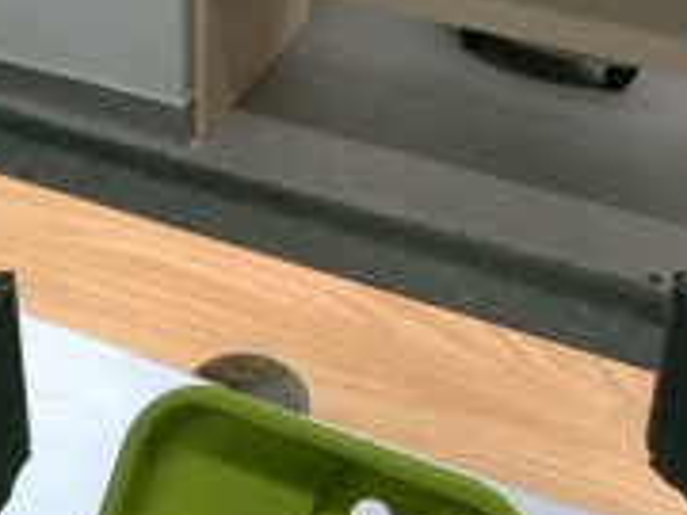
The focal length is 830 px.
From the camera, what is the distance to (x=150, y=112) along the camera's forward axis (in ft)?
5.054

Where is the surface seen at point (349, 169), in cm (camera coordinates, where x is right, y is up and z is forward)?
(0.7, 16.3, 155.7)

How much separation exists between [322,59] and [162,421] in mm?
1806

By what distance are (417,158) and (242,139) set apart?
1.114ft

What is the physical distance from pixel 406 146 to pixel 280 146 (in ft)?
0.809

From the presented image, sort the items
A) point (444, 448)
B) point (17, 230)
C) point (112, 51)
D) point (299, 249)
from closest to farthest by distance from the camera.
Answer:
point (444, 448)
point (17, 230)
point (299, 249)
point (112, 51)

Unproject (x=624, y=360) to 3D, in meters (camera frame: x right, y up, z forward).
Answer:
(0.410, -0.152, 1.263)

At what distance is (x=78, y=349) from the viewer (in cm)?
29.9

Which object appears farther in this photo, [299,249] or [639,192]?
[639,192]

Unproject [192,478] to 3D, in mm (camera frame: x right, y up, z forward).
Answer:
(-28, -41, 153)

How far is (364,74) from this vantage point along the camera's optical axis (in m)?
1.848

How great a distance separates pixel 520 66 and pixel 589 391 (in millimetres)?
1711

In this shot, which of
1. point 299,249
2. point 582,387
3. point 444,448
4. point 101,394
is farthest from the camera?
point 299,249

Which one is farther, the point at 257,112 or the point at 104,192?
the point at 257,112

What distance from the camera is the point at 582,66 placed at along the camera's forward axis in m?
1.979

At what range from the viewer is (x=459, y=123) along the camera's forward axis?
5.662ft

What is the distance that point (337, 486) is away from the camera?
5.95 inches

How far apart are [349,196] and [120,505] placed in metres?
1.357

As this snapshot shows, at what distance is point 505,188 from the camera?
1.566 m

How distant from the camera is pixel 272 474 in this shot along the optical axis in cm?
15.2

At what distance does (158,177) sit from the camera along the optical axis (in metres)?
1.481

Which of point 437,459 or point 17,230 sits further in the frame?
point 17,230

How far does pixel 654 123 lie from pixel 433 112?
0.470 metres
